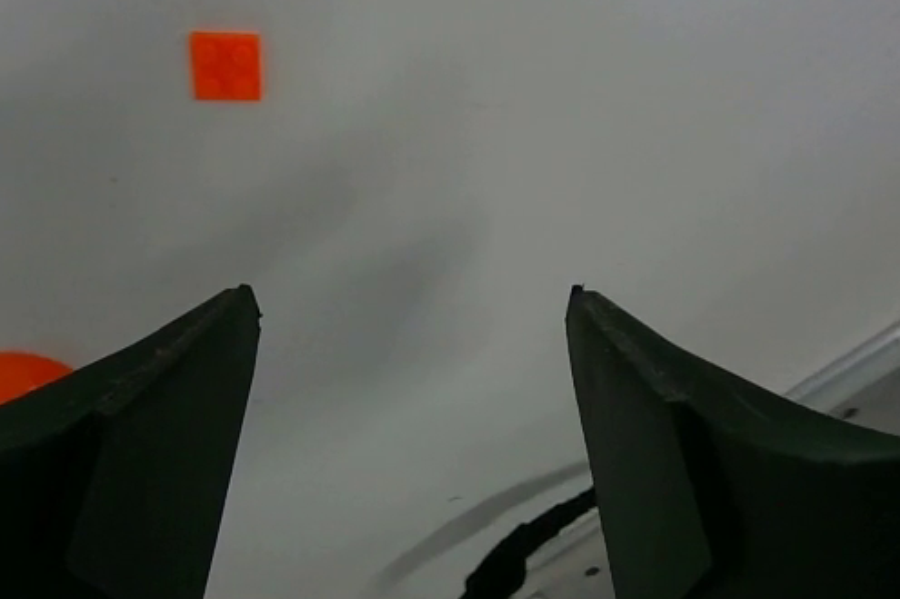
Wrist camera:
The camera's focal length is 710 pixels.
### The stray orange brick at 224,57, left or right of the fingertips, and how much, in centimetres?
Should be 4 cm left.

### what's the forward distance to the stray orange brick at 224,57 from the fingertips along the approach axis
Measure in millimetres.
56 mm from the fingertips.

